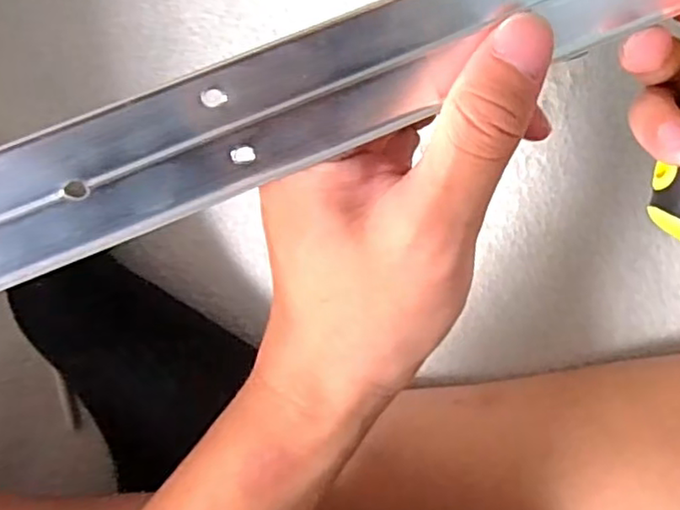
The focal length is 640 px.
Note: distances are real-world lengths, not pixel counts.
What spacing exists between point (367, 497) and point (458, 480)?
0.045 meters

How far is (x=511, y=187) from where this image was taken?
1.030 feet

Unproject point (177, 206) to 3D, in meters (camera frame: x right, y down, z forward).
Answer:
(-0.040, -0.014, 0.166)

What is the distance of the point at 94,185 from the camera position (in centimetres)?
15.6

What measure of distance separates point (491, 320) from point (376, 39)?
211 millimetres

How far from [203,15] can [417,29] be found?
0.217 meters

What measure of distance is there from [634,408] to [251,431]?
17.3 centimetres

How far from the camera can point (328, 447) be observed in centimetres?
19.0

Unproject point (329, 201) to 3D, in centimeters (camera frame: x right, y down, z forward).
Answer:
(-0.2, -1.5, 16.2)

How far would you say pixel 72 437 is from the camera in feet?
1.275

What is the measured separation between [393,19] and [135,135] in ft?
0.216

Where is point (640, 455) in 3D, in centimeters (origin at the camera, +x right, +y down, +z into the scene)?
(12.2, 7.9, 26.1)

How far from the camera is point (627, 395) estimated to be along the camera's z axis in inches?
11.11

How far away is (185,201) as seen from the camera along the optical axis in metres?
0.166

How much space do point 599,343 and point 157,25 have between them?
28.4cm

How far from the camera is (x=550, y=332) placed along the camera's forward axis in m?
0.324

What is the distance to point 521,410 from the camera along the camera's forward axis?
0.303m

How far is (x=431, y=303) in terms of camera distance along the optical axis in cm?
16.4
